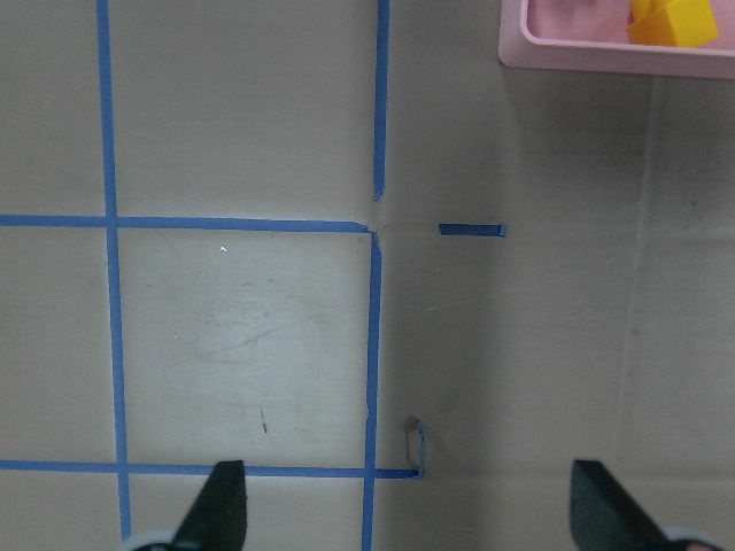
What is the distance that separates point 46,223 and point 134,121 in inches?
4.90

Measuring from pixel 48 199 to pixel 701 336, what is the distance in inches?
24.23

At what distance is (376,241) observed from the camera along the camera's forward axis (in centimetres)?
48.6

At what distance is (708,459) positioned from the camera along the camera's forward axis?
52.1cm

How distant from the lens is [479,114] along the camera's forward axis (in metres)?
0.469

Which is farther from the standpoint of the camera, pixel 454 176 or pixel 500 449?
pixel 500 449

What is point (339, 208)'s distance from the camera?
482mm

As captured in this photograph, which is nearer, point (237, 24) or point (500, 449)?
point (237, 24)

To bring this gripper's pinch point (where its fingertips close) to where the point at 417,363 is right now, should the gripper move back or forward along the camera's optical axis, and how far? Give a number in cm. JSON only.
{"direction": "forward", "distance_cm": 34.4}

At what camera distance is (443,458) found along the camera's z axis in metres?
0.519

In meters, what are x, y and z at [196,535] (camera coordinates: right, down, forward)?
(-0.036, 0.054, 0.111)

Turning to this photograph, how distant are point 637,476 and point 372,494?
26.2 centimetres

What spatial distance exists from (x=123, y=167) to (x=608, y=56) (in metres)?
0.409

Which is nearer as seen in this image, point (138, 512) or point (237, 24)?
point (237, 24)

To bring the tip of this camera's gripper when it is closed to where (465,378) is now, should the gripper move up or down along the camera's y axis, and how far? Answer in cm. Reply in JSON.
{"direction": "down", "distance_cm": 3.8}

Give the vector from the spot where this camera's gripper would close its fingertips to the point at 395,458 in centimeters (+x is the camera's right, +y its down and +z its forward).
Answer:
(1.2, 11.9, 35.9)

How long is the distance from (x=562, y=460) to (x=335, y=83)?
0.415m

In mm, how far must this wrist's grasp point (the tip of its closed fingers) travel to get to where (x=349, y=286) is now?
338

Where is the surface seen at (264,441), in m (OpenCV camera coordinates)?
(-0.102, 0.158, 0.516)

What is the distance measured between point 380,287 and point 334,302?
0.045m

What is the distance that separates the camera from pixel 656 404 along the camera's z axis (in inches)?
20.14

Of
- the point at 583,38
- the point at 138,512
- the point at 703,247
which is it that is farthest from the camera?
the point at 138,512

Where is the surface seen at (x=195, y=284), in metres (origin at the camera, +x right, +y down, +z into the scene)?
(-0.161, 0.006, 0.492)

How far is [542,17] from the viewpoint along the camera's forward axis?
0.455 metres

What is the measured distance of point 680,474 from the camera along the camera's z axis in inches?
20.59

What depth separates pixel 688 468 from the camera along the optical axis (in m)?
0.522

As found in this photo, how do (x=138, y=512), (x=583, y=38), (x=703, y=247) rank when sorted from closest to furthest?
(x=583, y=38) → (x=703, y=247) → (x=138, y=512)
